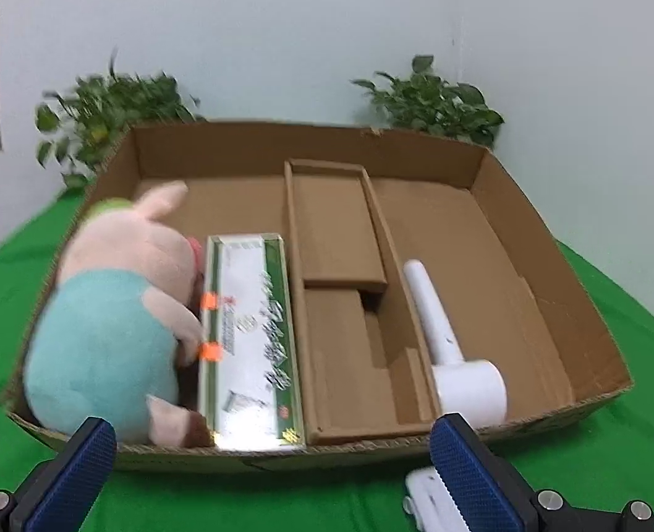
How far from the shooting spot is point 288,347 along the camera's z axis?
0.759ft

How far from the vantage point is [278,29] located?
3.150 ft

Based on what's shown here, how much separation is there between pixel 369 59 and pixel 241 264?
1.040 m

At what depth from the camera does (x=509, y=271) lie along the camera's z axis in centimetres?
39.6

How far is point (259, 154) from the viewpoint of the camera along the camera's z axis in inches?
15.46

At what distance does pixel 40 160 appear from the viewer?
0.789 metres

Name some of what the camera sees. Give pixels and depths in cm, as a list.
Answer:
- plush pig (117, 323): 15.9 cm
- green-and-white carton (250, 336): 23.1 cm

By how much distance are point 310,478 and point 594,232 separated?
78.5 centimetres

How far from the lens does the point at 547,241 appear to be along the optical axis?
0.349 m

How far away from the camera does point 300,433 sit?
193mm

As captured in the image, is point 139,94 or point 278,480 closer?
point 278,480

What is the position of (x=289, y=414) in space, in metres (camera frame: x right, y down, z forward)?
(-0.020, 0.083, 0.200)

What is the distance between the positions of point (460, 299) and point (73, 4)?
1.267 meters

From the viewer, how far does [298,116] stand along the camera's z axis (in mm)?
1111

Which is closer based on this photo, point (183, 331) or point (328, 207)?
point (183, 331)

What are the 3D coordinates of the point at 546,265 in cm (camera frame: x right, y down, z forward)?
(23.2, -0.6, 34.9)

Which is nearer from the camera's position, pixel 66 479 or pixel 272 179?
pixel 66 479

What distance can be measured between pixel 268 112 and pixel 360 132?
0.790 metres
